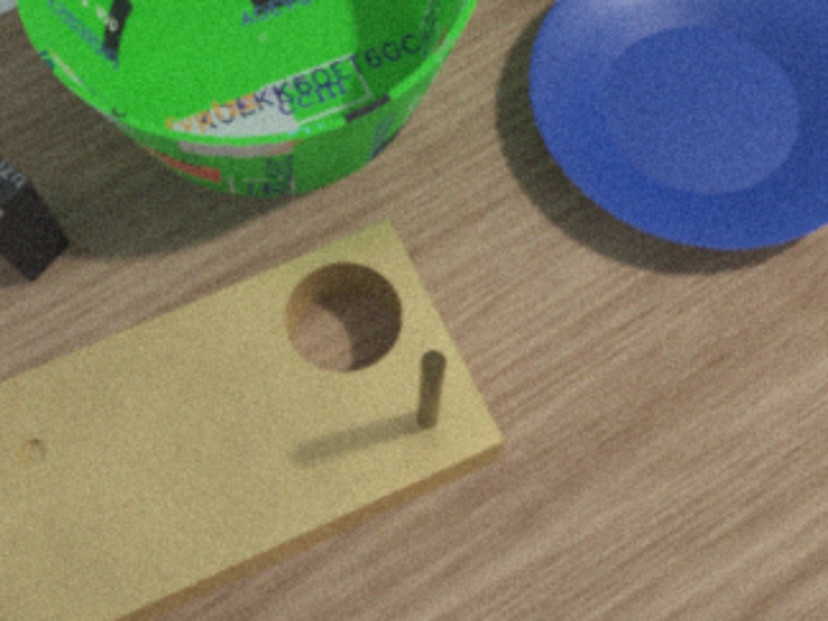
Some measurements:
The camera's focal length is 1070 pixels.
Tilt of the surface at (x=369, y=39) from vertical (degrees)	90
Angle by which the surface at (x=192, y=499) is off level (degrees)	0
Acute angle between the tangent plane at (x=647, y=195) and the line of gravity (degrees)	61
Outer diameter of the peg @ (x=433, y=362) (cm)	0.8
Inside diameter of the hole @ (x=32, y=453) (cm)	1.0
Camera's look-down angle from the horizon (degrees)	68
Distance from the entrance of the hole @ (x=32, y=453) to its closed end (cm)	0.4
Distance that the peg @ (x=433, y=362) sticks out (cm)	6.1
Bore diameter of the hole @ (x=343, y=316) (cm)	4.3
